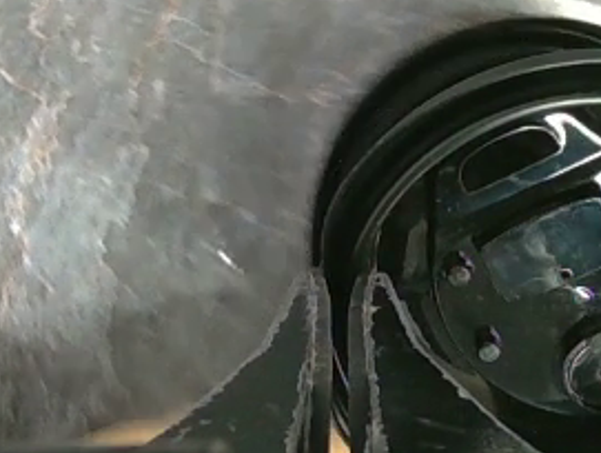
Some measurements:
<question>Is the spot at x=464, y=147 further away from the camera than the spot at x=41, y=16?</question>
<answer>no</answer>
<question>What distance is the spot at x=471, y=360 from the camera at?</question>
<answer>It's roughly 15.6 centimetres from the lens.</answer>
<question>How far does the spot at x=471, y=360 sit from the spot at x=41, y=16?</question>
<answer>They're about 12.1 centimetres apart.</answer>
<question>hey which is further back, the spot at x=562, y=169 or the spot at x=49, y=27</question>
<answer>The spot at x=49, y=27 is deeper.</answer>
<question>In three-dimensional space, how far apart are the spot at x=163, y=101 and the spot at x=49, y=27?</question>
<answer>Approximately 3.0 centimetres.</answer>
